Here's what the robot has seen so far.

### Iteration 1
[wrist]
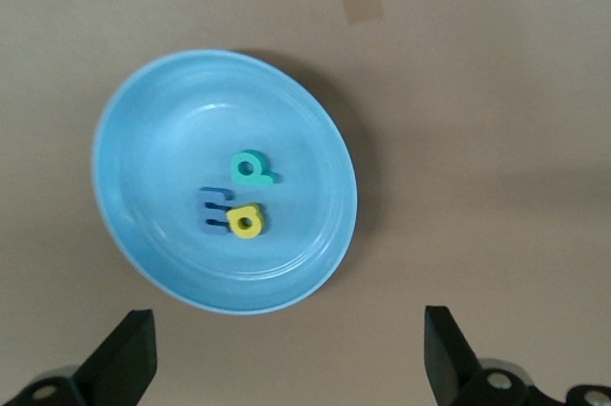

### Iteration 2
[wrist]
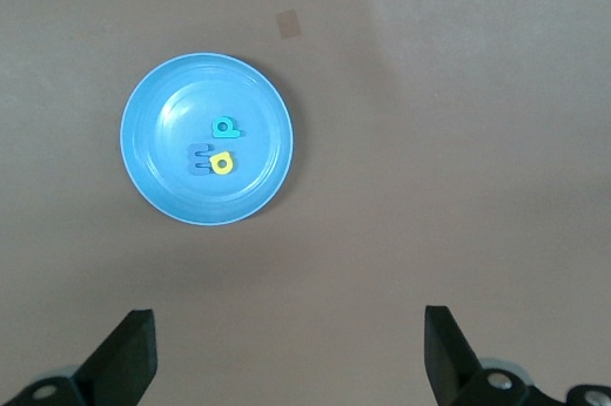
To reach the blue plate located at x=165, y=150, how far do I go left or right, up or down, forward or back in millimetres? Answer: Approximately 175 mm to the left, 22 mm up and 377 mm forward.
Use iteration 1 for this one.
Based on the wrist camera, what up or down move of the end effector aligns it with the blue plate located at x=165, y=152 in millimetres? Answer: Looks like 41 mm up.
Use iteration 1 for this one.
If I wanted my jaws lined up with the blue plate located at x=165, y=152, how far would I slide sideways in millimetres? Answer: Probably 108 mm to the left.
